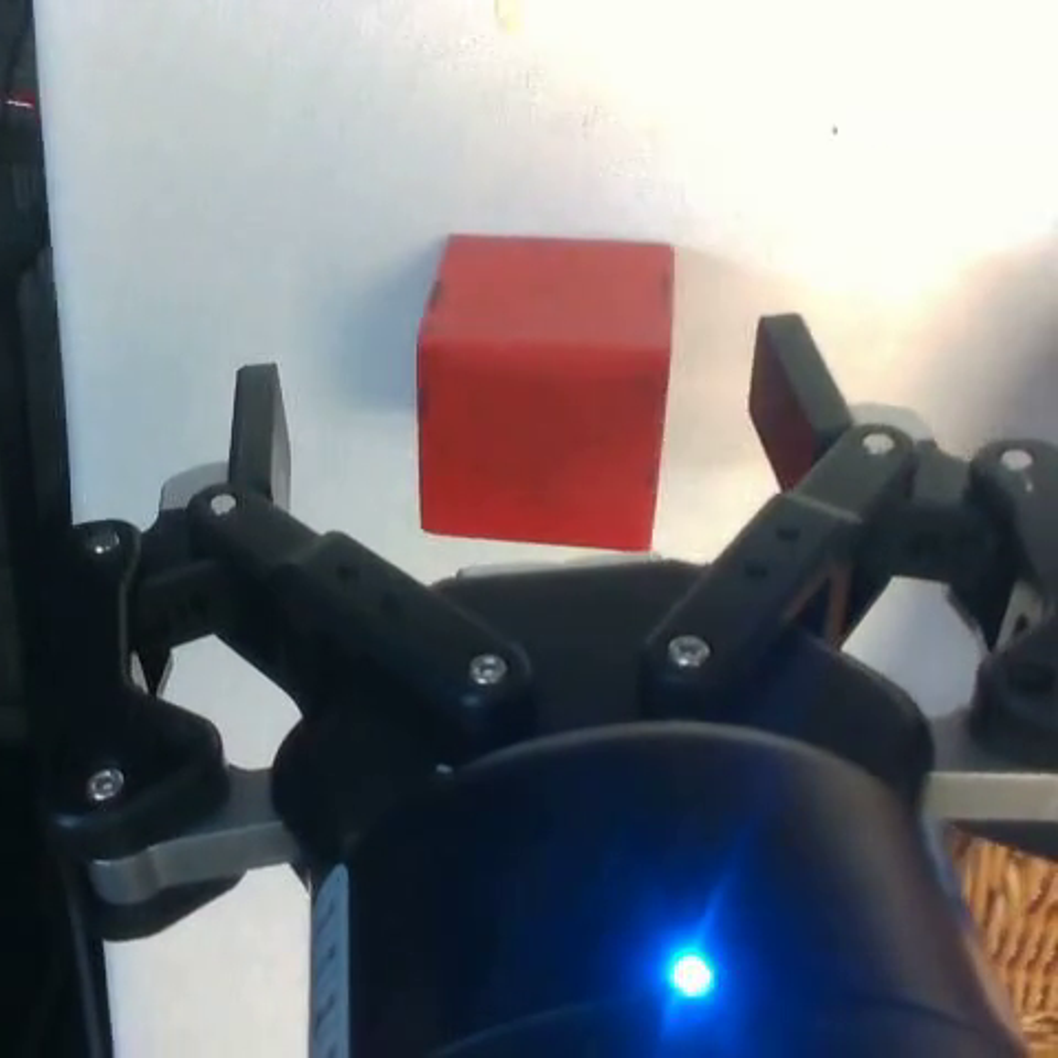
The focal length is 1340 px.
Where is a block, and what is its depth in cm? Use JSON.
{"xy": [545, 331], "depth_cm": 25.8}
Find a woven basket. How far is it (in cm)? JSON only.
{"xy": [1010, 887], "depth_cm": 37.2}
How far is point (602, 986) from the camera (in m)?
0.10
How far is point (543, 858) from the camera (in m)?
0.11
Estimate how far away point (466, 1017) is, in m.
0.10
